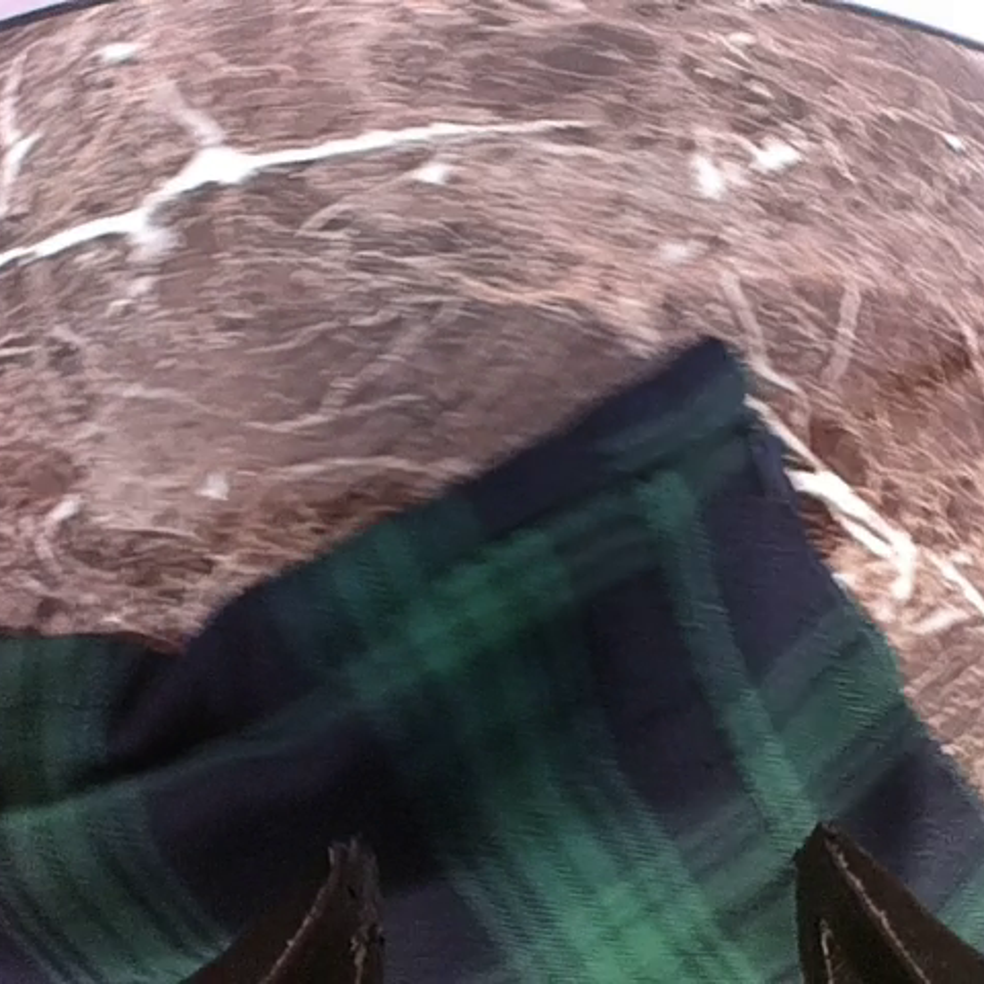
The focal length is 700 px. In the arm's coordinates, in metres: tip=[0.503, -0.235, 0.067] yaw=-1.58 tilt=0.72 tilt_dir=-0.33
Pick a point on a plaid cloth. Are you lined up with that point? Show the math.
Plaid cloth: pixel (585, 687)
Spot straight below the gripper: (534, 814)
Gap right in the picture ≈ 0.011 m
Gap up in the picture ≈ 0.026 m
Picture right, in the arm's axes = (cos(yaw), sin(yaw)) = (cos(-1.58), sin(-1.58)) = (-0.009, -1.000)
Picture up, in the arm's axes = (-sin(yaw), cos(yaw)) = (1.000, -0.009)
Move = gap right × picture right + gap up × picture up = 0.011 × (-0.009, -1.000) + 0.026 × (1.000, -0.009) = (0.026, -0.011) m
Goal = tip + move = (0.503, -0.235) + (0.026, -0.011) = (0.529, -0.246) m
Length of the move = √(0.026² + (-0.011)²) = 0.028 m
Lined up (within 0.02 m)? 0.028 ≥ 0.02, so no
